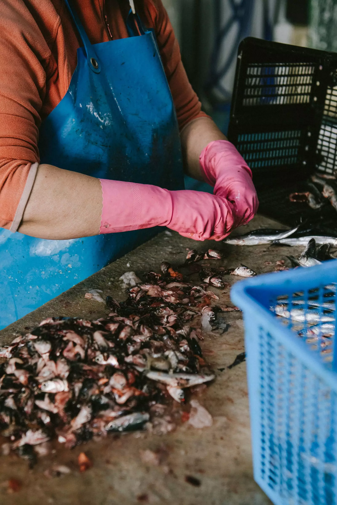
the whole anchovy at (x=260, y=237) distance to camera = 1226 millimeters
3D distance between the whole anchovy at (x=260, y=237) and the pink rubber glove at (x=164, y=210) = 261 millimeters
